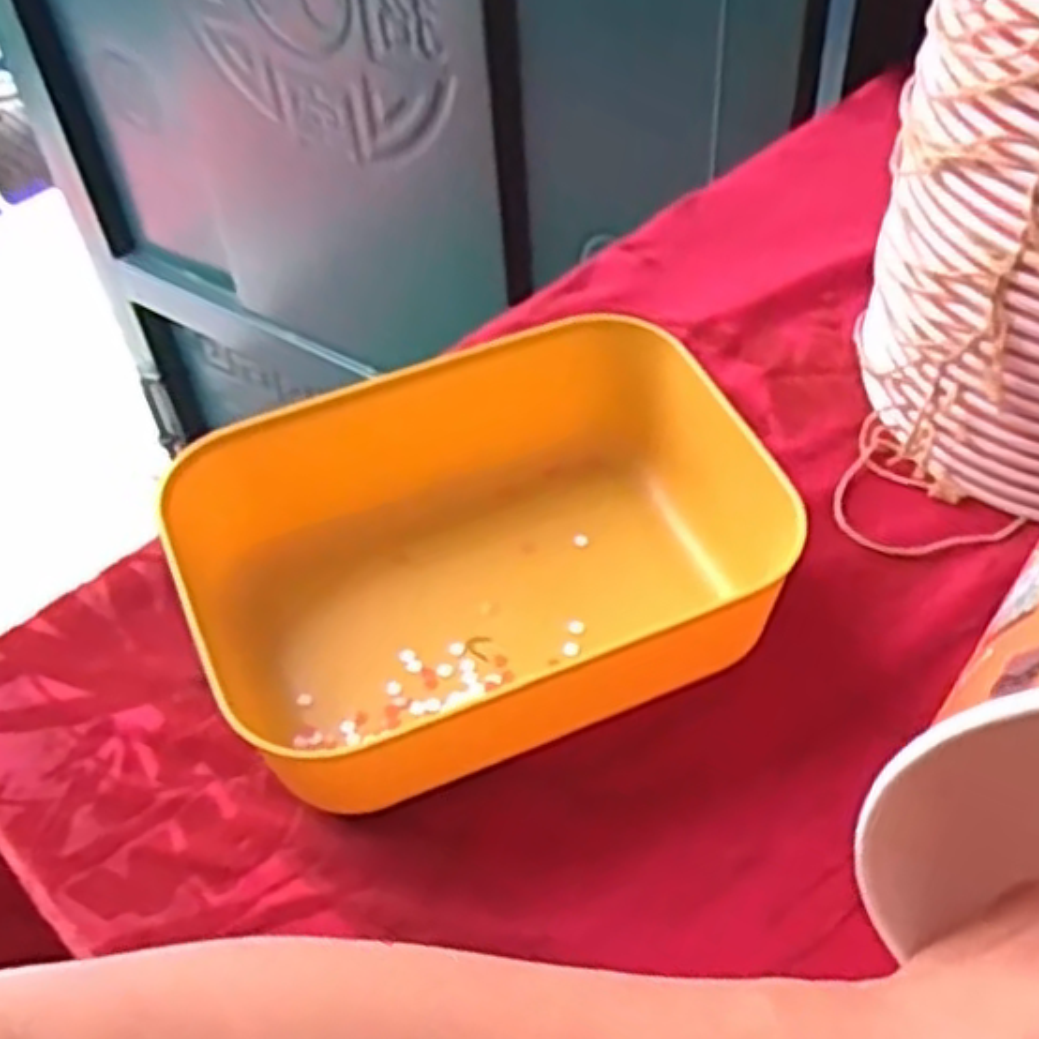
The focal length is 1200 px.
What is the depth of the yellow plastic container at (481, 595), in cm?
41.4
